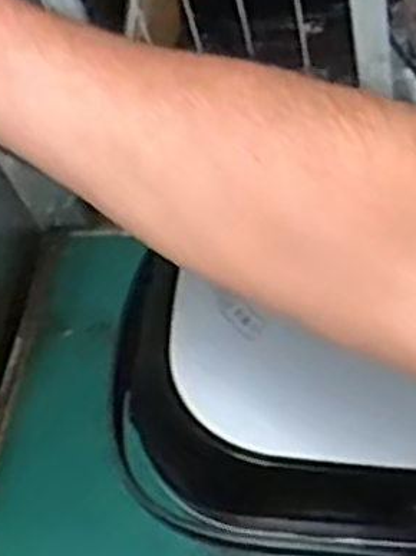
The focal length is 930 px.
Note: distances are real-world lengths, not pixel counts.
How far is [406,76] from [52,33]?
0.812 meters

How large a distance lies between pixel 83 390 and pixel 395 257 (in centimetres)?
61.7

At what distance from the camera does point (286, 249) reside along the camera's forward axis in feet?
1.087

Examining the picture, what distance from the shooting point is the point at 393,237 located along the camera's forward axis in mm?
308

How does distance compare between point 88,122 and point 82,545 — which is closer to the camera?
point 88,122

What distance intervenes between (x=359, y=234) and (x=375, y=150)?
0.029 meters

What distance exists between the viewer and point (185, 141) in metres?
0.346

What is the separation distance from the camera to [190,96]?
346mm

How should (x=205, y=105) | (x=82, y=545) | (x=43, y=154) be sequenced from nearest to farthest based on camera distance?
(x=205, y=105) → (x=43, y=154) → (x=82, y=545)

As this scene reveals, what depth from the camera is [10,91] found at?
0.386m

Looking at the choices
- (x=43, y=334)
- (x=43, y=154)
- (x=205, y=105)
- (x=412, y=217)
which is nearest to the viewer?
(x=412, y=217)

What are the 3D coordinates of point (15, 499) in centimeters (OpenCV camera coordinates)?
(-17.7, 20.2, 85.2)

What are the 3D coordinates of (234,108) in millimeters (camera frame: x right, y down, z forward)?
(10, -62, 337)

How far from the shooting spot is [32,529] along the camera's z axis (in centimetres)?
83.1

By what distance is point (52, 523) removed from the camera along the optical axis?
83.1 cm

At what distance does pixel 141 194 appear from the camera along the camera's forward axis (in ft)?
1.203

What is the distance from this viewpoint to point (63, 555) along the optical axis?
809mm

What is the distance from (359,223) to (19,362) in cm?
65.3

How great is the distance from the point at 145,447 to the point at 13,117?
10.27 inches

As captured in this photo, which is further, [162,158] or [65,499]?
[65,499]

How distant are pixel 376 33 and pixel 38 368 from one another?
453 millimetres

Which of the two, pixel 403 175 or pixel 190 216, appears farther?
pixel 190 216

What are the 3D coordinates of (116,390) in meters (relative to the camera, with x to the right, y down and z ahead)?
(-0.061, 0.075, 0.623)
